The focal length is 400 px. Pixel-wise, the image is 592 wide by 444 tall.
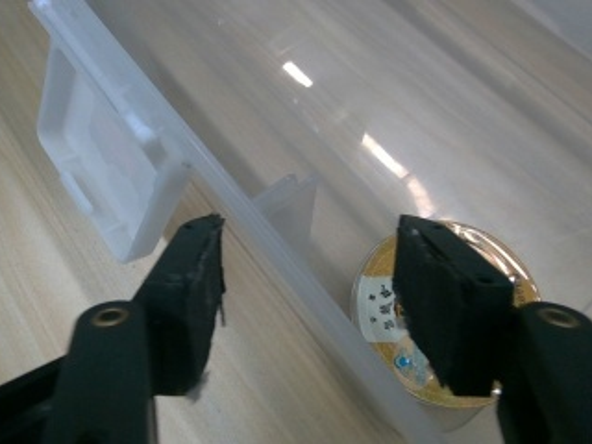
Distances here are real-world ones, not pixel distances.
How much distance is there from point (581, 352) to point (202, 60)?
217mm

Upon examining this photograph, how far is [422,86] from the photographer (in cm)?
21.8

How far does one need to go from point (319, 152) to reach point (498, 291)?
14.2cm

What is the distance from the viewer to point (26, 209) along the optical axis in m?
0.191

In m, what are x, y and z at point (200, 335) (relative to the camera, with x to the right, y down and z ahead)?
(-0.019, 0.022, 0.077)

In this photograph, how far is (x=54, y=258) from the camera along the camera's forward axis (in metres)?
0.183

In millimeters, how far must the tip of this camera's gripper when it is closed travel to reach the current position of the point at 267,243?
76

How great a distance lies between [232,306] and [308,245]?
4.4 cm

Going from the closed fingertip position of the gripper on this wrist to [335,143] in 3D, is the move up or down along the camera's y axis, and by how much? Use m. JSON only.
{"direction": "up", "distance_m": 0.046}

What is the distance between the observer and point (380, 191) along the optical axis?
197 millimetres

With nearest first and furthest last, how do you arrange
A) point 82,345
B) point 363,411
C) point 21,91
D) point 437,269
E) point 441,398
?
1. point 82,345
2. point 437,269
3. point 441,398
4. point 363,411
5. point 21,91

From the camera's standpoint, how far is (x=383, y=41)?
0.747 feet

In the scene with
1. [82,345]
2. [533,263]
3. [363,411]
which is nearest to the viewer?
[82,345]

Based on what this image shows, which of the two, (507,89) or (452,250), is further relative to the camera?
(507,89)

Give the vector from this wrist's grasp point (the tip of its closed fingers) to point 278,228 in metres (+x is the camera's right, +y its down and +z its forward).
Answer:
(-0.011, -0.003, 0.077)

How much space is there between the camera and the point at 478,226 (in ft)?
0.629

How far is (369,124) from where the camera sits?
8.24 inches

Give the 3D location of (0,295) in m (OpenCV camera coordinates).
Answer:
(-0.136, 0.034, 0.177)

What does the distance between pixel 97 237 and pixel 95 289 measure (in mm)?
25

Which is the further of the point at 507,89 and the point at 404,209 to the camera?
the point at 507,89

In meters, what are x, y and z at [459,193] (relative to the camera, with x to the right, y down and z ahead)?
(0.078, -0.014, 0.197)

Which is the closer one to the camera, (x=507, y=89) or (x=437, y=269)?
(x=437, y=269)

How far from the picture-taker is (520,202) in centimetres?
19.6

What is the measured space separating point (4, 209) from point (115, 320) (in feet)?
0.566

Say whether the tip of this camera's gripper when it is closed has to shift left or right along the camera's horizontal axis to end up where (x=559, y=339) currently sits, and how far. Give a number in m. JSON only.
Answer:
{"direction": "right", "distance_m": 0.037}

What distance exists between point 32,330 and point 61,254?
0.117 feet

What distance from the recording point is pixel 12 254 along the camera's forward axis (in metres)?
0.183
